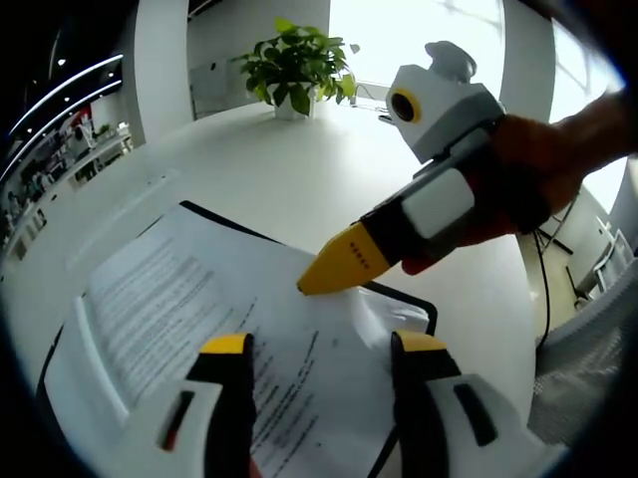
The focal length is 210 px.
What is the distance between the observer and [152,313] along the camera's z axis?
11.7 centimetres

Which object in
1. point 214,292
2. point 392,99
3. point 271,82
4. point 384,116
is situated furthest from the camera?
point 384,116

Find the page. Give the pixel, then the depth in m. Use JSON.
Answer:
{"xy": [189, 288], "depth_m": 0.140}

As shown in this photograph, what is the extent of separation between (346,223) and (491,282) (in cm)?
17.0

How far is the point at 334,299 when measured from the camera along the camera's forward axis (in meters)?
0.138

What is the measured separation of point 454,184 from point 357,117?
2.407 ft

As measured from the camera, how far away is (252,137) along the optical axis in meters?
0.441

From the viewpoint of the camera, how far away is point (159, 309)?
0.396 feet

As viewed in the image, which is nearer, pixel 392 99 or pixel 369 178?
pixel 392 99

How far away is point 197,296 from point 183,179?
25.5 cm

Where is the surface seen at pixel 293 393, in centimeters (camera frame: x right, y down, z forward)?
(-1.6, 8.6, 9.2)

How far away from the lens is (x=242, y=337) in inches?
3.83

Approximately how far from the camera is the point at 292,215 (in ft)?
0.732

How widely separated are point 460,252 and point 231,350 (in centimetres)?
22.1

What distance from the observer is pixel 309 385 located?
3.79 inches

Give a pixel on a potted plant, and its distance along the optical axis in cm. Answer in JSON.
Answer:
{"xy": [293, 64], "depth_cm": 43.3}

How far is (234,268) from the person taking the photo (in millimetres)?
159

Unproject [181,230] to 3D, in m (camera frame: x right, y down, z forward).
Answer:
(-0.152, -0.009, 0.192)

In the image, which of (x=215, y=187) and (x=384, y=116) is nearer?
(x=215, y=187)
